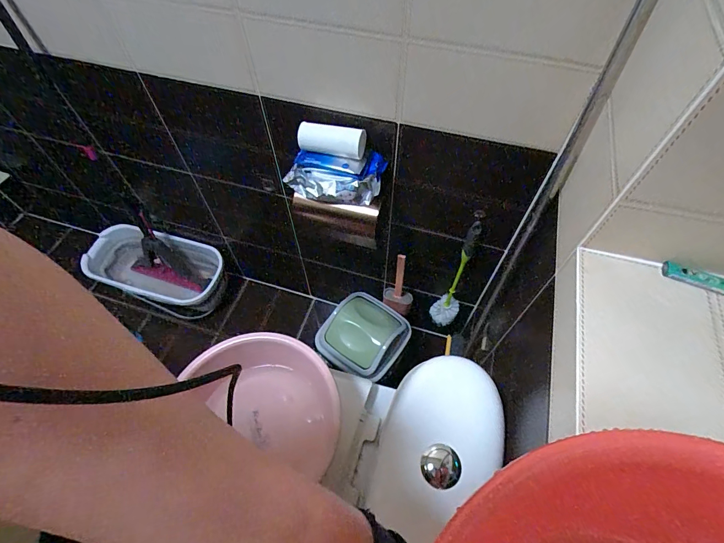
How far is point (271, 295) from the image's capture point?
1.60 metres

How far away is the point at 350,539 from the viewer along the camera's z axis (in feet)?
0.95

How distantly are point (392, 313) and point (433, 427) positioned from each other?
1.718 ft

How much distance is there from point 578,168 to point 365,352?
70.0 cm

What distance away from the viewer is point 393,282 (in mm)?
1167

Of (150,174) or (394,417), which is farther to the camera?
(150,174)

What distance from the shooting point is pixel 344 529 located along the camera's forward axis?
290 millimetres

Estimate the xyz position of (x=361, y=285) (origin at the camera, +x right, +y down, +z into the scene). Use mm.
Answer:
(-1, 52, 1375)

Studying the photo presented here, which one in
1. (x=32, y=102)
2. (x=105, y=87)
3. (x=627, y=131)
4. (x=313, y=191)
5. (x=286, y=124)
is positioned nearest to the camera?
(x=627, y=131)

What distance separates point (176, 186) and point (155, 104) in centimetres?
35.0

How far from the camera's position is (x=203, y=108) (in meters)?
0.93

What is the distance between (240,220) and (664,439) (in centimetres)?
133.8

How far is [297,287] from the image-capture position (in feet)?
5.21

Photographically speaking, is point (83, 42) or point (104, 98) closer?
point (83, 42)

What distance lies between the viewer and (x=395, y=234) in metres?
1.00

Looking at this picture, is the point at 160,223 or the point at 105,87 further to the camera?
the point at 160,223

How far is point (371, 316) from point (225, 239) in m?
0.72

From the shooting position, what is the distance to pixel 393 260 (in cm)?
109.0

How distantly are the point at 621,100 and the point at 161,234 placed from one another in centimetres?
154.2

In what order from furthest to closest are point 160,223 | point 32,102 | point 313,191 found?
point 160,223 > point 32,102 > point 313,191

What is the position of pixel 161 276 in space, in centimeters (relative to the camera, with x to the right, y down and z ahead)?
(-84.1, 2.0, 154.6)

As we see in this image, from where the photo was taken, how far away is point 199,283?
155.5 cm

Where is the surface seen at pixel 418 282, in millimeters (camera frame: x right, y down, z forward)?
(176, 33, 1148)
